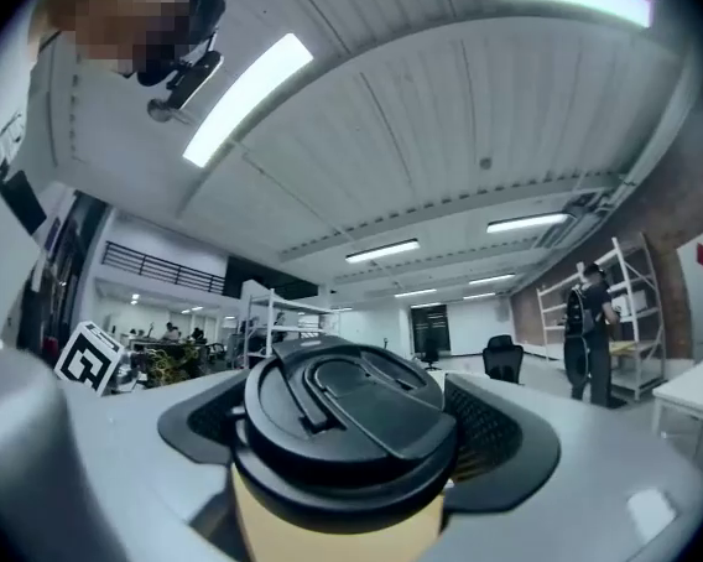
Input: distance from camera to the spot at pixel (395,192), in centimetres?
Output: 201.9 centimetres
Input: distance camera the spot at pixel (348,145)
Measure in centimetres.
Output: 143.0 centimetres
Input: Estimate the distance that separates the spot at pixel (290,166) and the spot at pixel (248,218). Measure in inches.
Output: 44.6 inches
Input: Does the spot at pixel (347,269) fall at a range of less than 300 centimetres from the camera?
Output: No
